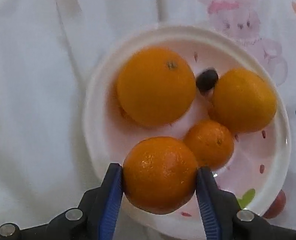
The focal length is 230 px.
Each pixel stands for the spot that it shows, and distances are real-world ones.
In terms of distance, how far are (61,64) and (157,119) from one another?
3.82 inches

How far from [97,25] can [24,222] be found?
18.4 cm

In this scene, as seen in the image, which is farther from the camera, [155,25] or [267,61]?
[267,61]

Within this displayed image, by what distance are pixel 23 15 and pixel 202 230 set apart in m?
0.249

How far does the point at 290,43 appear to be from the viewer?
252 mm

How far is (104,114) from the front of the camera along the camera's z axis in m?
0.176

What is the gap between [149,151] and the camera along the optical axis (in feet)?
0.378

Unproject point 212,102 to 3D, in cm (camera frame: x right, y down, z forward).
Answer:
(5.8, -1.6, 20.1)

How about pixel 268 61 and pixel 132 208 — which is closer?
pixel 132 208

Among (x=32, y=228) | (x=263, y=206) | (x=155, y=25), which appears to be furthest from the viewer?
(x=155, y=25)

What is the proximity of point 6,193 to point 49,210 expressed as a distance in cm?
3.6

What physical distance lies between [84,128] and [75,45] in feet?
0.268

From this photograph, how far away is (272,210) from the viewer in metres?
0.183

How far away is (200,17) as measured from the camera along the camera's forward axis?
9.46 inches

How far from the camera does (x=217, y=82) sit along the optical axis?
0.649ft

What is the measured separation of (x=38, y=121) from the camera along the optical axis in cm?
16.4

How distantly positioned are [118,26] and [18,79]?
0.107m

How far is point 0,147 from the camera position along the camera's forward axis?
0.467 ft

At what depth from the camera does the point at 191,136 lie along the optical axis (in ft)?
0.593

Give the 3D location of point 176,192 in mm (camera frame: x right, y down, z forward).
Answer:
(14, 37, 111)

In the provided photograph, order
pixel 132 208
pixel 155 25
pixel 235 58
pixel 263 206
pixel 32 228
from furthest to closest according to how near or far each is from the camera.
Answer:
pixel 235 58 → pixel 155 25 → pixel 263 206 → pixel 132 208 → pixel 32 228

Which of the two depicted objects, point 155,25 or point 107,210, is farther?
point 155,25

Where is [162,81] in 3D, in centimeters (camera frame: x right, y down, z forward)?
(1.0, -2.7, 15.8)
